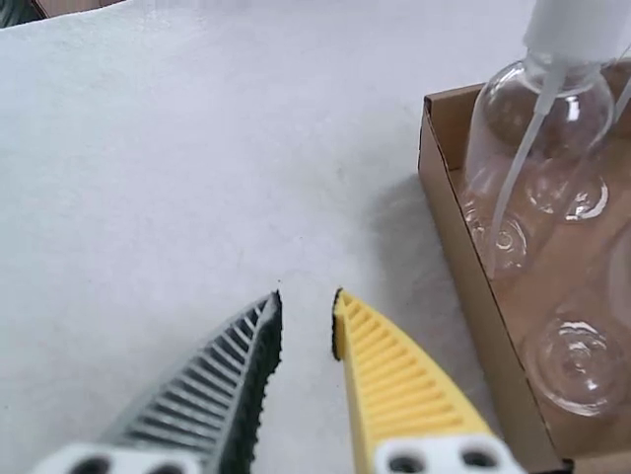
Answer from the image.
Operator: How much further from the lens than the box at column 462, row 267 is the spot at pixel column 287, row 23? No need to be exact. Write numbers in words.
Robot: sixteen centimetres
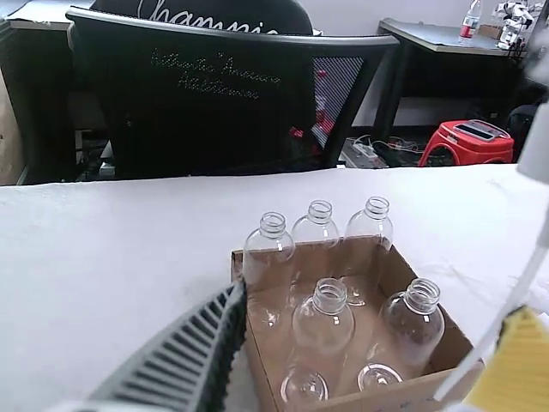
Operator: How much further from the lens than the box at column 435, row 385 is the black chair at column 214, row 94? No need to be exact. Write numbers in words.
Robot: thirty-eight centimetres
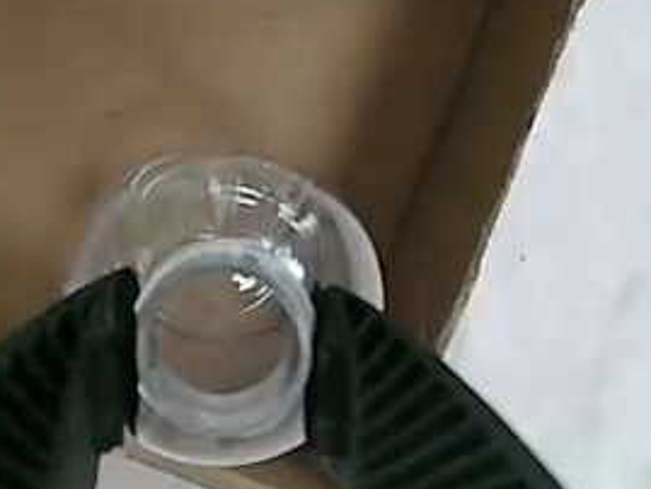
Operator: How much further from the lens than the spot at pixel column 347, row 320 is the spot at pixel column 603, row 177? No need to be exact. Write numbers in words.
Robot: thirteen centimetres
